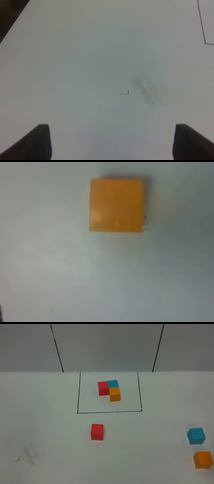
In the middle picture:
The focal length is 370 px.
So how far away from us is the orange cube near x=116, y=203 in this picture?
28 cm

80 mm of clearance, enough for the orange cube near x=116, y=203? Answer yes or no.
yes

